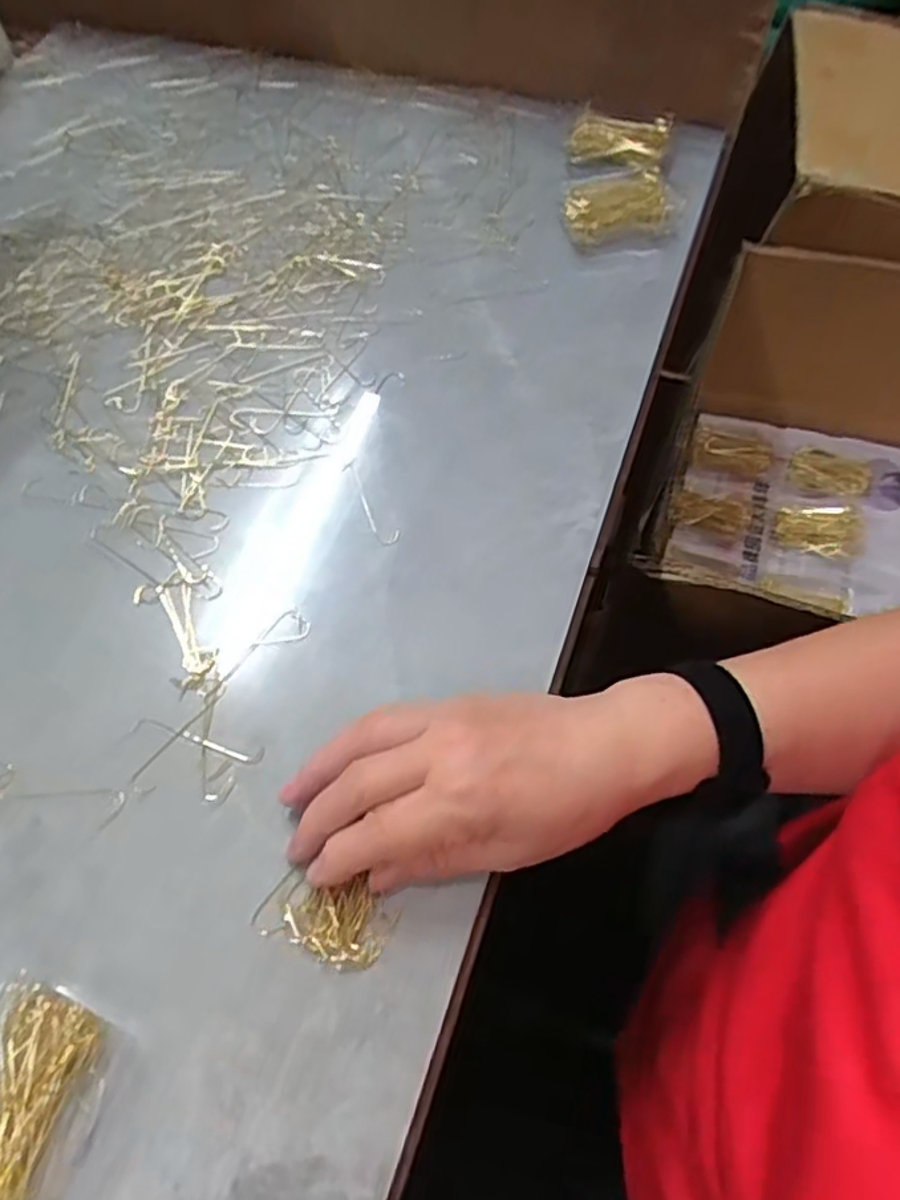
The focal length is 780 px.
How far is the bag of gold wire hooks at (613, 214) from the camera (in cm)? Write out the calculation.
Edge pixels: (562, 219), (676, 198)
Real size ≈ 7.9 cm
Apparent size = sqrt((676 - 562)^2 + (219 - 198)^2) = 116 px
Depth = focal length * real size / apparent size = 780 * 7.9 / 116 = 53.1 cm
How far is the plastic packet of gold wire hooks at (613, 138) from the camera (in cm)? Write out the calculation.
Edge pixels: (569, 136), (668, 149)
Real size ≈ 7.0 cm
Apparent size = sqrt((668 - 569)^2 + (149 - 136)^2) = 100 px
Depth = focal length * real size / apparent size = 780 * 7.0 / 100 = 54.6 cm
